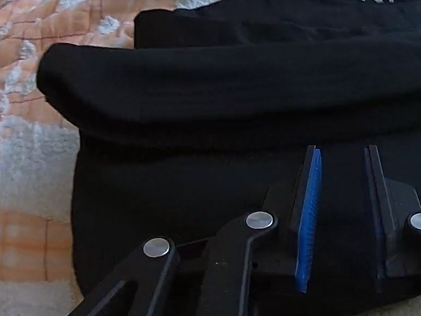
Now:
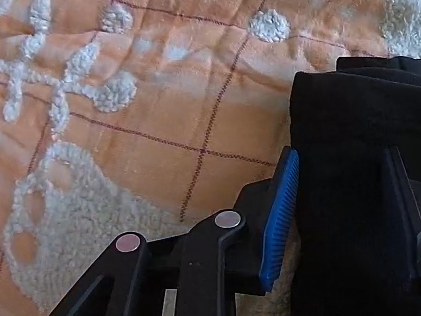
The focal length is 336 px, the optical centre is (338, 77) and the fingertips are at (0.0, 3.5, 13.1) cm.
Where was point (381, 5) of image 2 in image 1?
out of view
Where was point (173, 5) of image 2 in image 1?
[54, 31]
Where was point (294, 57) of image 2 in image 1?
[119, 36]
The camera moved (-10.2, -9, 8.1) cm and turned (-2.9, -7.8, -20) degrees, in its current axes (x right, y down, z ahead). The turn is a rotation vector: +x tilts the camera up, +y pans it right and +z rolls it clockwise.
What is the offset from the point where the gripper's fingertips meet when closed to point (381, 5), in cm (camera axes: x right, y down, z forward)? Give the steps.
Same point in image 1: out of view, so can't triangulate
Depth by eye ≈ 19.9 cm
Right of the camera = (x - centre x) * depth / focal length = (381 - 338) * 19.9 / 336 = 2.5 cm
Down from the camera = (y - centre y) * depth / focal length = (5 - 77) * 19.9 / 336 = -4.3 cm
From the fingertips = (right, down, depth) - fingertips = (2.5, -4.3, 19.9) - (0.0, 3.5, 13.1) = (2.5, -7.8, 6.8) cm
If I closed now, would that point be between the fingertips? no
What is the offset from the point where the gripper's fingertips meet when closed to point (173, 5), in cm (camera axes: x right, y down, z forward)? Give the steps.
Same point in image 1: (54, 31)
Lens distortion: too large to triangulate
Depth by eye ≈ 15.7 cm
Right of the camera ≈ -8.6 cm
Down from the camera ≈ -3.7 cm
From the fingertips = (right, down, depth) - fingertips = (-8.6, -3.7, 15.7) - (0.0, 3.5, 13.1) = (-8.6, -7.2, 2.6) cm
If I closed now, would that point be between the fingertips? no
